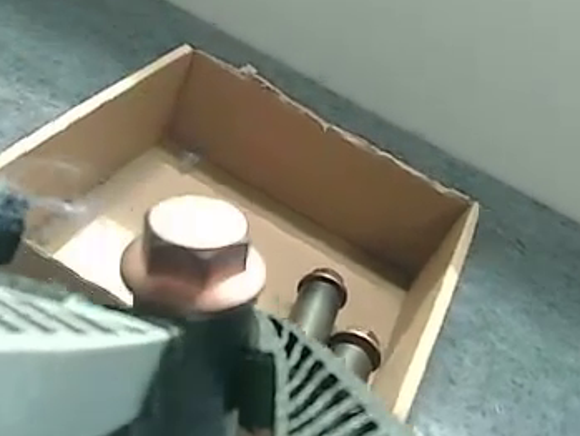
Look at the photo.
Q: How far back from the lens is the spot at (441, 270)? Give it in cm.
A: Maybe 29.8cm.
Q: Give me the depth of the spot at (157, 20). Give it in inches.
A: Roughly 18.4in from the viewpoint.
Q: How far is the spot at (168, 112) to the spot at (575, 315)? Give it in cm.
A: It's about 22.4cm.
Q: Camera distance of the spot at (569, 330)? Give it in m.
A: Somewhere near 0.376m.
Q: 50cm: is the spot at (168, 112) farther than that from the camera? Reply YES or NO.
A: NO
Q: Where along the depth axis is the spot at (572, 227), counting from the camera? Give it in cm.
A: It's about 45.6cm away.
